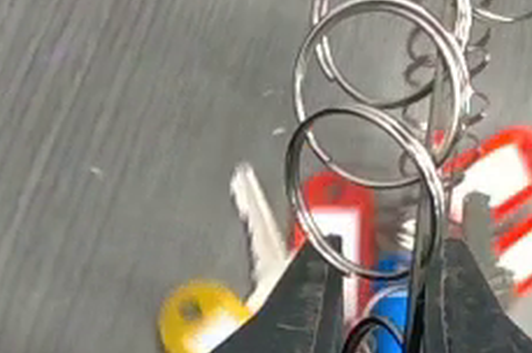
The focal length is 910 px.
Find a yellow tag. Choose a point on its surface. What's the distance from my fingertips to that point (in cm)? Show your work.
Where the fingertips would meet: at (374, 256), depth ≈ 14.9 cm
Yellow tag: at (205, 312), depth ≈ 23.8 cm
Forward = object depth - fingertip depth = 23.8 - 14.9 = 8.9 cm
Right of the fingertips ≈ -4.5 cm
Down from the fingertips ≈ 2.5 cm
Total distance = √(forward² + right² + down²) = √(8.9² + (-4.5)² + 2.5²) = 10.3 cm
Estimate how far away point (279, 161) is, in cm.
25.8
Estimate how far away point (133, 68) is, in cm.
25.2
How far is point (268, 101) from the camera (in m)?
0.262
